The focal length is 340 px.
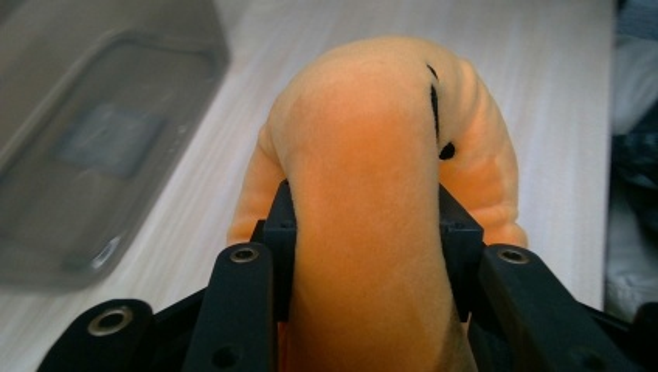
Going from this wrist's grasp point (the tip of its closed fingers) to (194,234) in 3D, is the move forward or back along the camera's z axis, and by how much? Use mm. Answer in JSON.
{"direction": "forward", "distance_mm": 83}

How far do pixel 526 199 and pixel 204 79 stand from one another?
22.8 centimetres

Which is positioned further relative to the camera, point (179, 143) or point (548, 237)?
point (179, 143)

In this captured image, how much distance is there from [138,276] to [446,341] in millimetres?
176

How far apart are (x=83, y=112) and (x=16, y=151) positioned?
0.169 feet

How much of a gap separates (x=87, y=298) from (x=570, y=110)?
0.997 ft

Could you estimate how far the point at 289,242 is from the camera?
0.266ft

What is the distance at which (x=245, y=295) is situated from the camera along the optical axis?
0.061m

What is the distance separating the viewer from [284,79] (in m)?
0.240

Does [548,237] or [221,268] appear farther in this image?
[548,237]

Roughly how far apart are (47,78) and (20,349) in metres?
0.204

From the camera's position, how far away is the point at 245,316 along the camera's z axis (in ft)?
0.182

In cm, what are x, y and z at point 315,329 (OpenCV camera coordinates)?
(-0.3, 3.3, 7.7)

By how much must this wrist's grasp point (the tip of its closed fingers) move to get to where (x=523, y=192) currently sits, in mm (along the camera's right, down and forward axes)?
(99, -4, 73)

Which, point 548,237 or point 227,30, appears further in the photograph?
point 227,30

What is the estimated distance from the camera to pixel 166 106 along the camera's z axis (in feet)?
0.788

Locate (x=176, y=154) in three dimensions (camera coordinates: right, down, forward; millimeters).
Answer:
(-101, -21, 222)

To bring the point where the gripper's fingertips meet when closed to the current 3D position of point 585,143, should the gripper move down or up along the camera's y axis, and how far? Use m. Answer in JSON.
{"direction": "up", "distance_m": 0.033}

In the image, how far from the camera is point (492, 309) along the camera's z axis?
69mm

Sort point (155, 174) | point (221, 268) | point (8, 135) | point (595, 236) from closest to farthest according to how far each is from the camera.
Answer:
point (221, 268), point (595, 236), point (155, 174), point (8, 135)

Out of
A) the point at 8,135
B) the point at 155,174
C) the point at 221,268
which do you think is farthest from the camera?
the point at 8,135

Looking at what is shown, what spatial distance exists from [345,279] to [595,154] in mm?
192

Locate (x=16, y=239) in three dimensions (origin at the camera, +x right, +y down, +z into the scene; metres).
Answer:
(-0.194, 0.033, 0.207)

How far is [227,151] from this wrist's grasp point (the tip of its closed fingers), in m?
0.133

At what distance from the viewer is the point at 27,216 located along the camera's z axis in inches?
8.42

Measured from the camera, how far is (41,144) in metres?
0.237

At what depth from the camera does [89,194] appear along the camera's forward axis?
215mm
